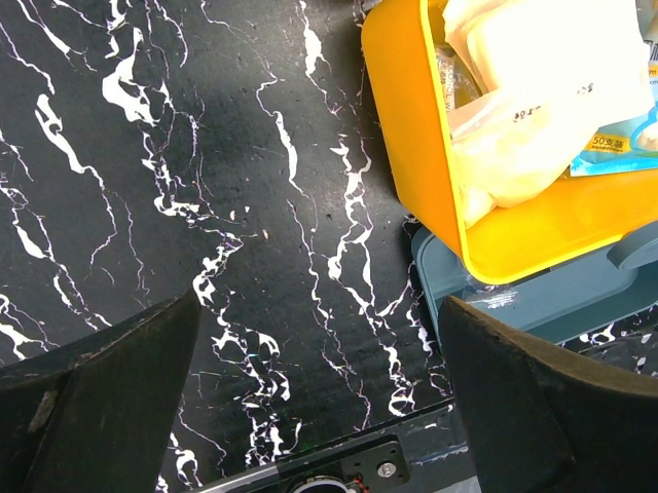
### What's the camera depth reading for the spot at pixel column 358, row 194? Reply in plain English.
I'd estimate 31.2cm.

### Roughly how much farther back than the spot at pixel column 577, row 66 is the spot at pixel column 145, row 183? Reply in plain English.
9.4cm, approximately.

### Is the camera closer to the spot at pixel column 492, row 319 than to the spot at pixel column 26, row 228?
Yes.

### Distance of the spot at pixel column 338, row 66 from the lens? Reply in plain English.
Maybe 27.4cm.

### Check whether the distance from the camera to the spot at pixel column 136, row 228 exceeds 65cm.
No.

